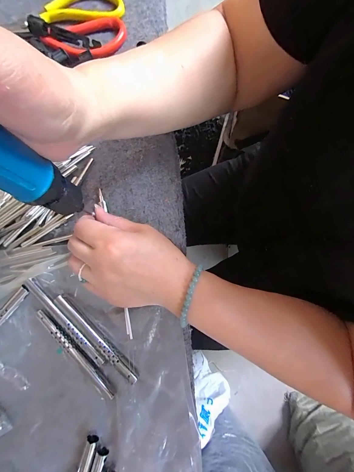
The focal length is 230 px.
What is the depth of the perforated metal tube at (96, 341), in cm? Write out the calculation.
Edge pixels: (57, 296), (136, 380)
Physical size ≈ 11.3 cm
Apparent size = √((136 − 57)² + (380 − 296)²) = 115 px
Depth = focal length × physical size ÷ apparent size = 230 × 11.3 ÷ 115 = 22.6 cm
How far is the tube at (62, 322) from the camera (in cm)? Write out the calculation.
Edge pixels: (27, 280), (102, 364)
Physical size ≈ 11.1 cm
Apparent size = √((102 − 27)² + (364 − 280)²) = 113 px
Depth = focal length × physical size ÷ apparent size = 230 × 11.1 ÷ 113 = 22.6 cm
